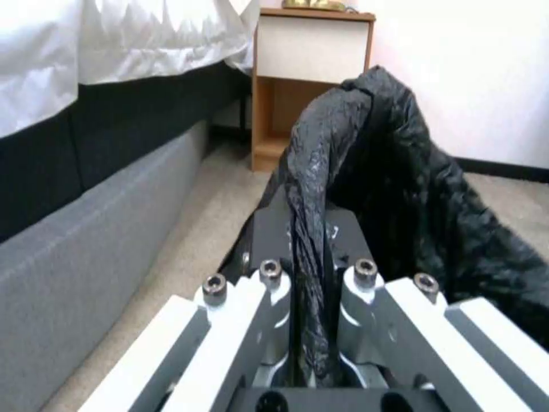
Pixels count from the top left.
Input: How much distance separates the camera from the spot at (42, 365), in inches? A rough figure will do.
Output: Roughly 15 inches
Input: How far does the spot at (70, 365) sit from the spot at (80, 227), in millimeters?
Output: Roughly 156 millimeters
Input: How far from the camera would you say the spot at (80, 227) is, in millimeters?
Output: Roughly 411 millimeters
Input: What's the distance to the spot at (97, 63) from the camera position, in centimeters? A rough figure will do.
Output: Roughly 39 centimeters
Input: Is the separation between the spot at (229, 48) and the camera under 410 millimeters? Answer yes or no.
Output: No
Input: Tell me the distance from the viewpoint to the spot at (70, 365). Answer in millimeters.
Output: Roughly 415 millimeters
